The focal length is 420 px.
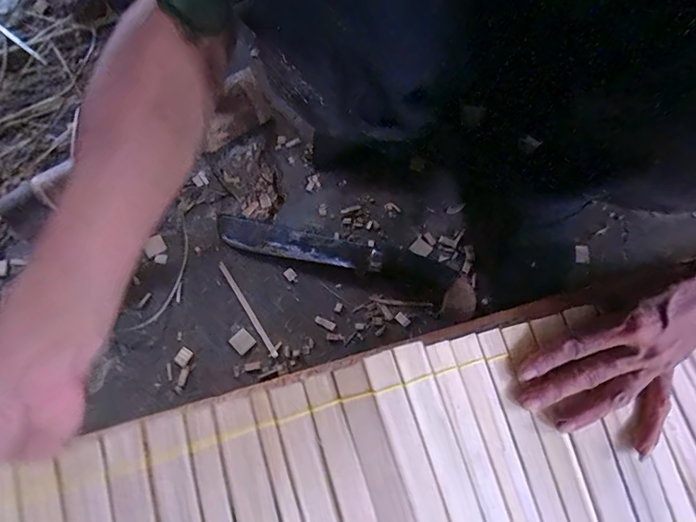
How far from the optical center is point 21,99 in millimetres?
621

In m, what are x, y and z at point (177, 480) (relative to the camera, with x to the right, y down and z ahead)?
(-0.117, 0.152, 0.287)

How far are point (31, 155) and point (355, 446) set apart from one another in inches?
23.70

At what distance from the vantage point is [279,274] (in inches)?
20.59

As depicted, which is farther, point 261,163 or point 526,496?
point 261,163

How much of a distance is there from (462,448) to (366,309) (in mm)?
220

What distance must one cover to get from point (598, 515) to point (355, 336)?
10.86 inches

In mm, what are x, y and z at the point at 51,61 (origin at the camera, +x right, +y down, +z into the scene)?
(-462, -310, 648)

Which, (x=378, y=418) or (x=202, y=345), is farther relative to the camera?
(x=202, y=345)

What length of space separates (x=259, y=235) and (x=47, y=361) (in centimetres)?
31.7

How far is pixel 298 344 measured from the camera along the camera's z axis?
19.29 inches

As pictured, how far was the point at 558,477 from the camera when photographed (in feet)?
1.059

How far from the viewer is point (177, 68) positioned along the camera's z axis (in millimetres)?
272

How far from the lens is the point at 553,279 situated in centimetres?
53.1

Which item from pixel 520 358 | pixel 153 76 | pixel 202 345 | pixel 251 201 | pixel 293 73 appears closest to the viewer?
pixel 293 73

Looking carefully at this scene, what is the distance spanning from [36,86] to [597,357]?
800 mm

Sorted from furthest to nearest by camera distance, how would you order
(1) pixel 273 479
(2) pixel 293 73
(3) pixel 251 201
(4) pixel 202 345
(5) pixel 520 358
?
(3) pixel 251 201
(4) pixel 202 345
(5) pixel 520 358
(1) pixel 273 479
(2) pixel 293 73

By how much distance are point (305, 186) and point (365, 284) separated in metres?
0.162

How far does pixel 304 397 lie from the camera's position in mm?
321

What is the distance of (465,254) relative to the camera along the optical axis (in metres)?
0.533

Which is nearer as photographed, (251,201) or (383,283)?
(383,283)

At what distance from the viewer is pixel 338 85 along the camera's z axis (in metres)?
0.225

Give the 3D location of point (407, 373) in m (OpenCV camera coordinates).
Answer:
(0.045, 0.087, 0.320)
